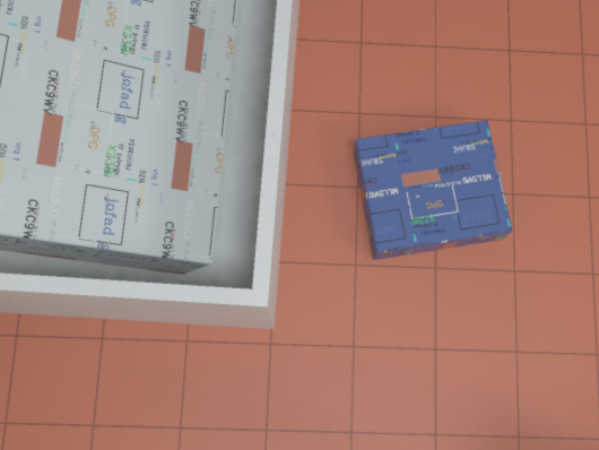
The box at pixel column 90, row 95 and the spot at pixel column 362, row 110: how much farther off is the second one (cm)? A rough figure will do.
About 9 cm

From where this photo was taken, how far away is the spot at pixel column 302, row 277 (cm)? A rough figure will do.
About 53 cm

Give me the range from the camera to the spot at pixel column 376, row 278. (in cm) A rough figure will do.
About 53 cm

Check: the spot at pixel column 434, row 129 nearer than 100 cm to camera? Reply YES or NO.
YES

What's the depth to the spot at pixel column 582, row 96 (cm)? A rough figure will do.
About 56 cm

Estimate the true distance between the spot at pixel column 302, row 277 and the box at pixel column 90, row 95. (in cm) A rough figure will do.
About 18 cm

